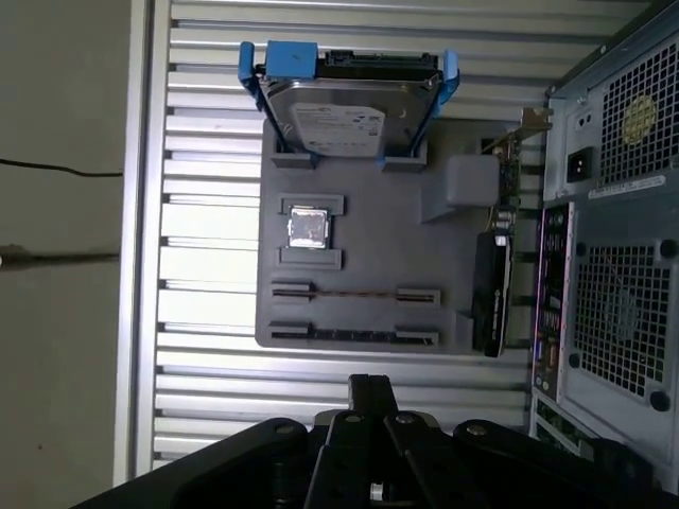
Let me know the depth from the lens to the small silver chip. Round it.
About 36 cm
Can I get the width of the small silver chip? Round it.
About 4 cm
